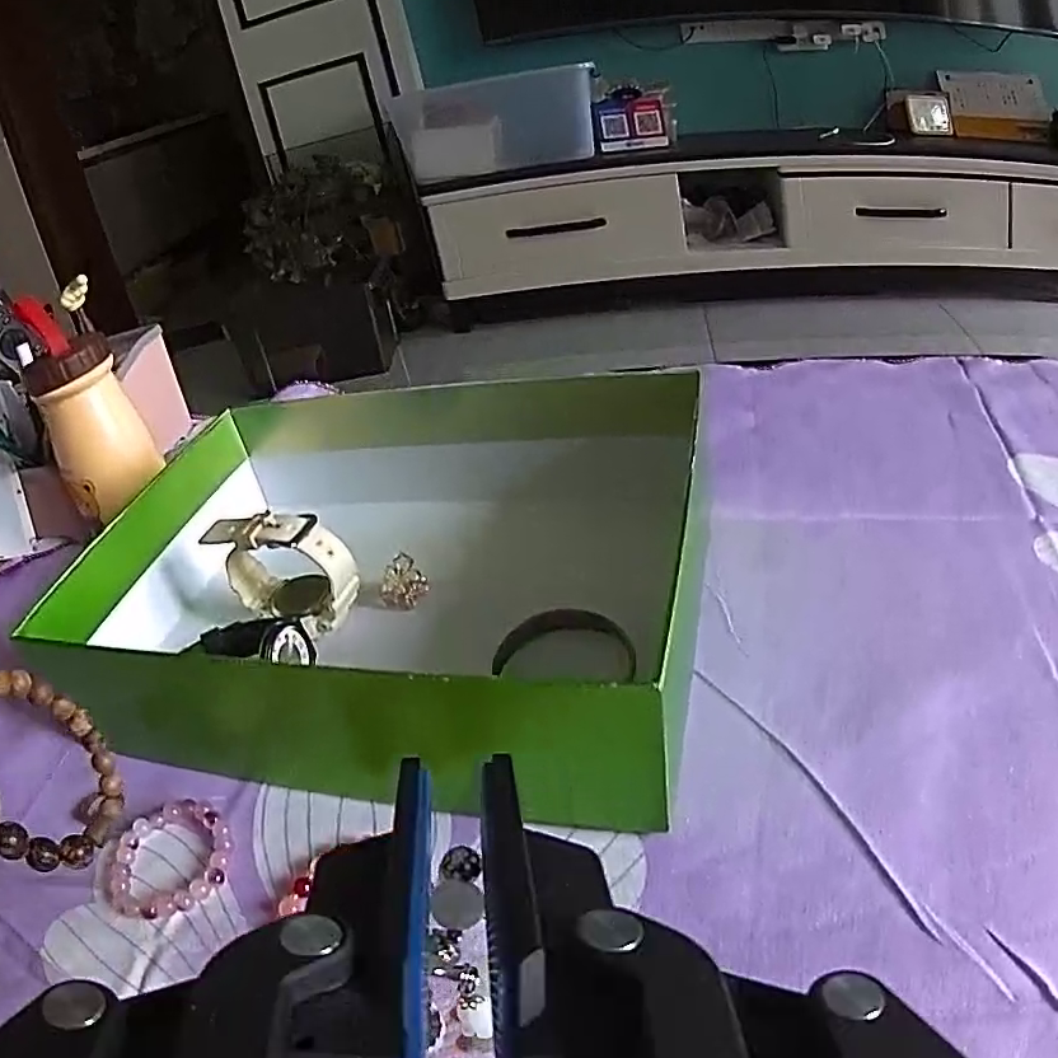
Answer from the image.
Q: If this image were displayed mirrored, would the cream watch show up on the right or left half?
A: right
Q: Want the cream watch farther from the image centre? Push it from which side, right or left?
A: right
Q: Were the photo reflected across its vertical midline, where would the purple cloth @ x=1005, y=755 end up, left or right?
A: left
